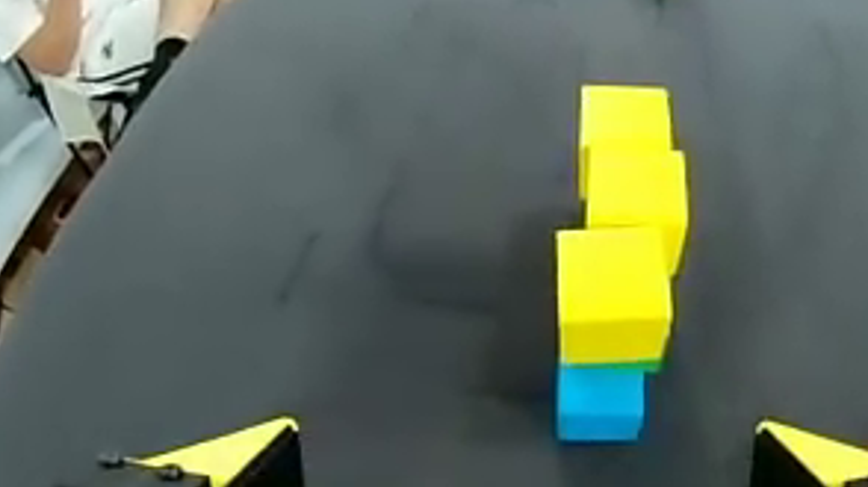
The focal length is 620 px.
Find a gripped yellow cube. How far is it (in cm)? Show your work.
Pixel: (624, 116)
Edges: (580, 141), (671, 141)
Apparent size = 671 - 580 = 91 px
Actual size ~ 3.1 cm
Distance from the camera = focal length * actual size / apparent size = 620 * 3.1 / 91 = 21.1 cm
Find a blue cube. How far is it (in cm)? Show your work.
Pixel: (597, 396)
Edges: (559, 402), (645, 402)
Apparent size = 645 - 559 = 86 px
Actual size ~ 3.0 cm
Distance from the camera = focal length * actual size / apparent size = 620 * 3.0 / 86 = 21.6 cm
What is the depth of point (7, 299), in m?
1.152
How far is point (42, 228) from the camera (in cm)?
129.1
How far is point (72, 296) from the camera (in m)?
0.282
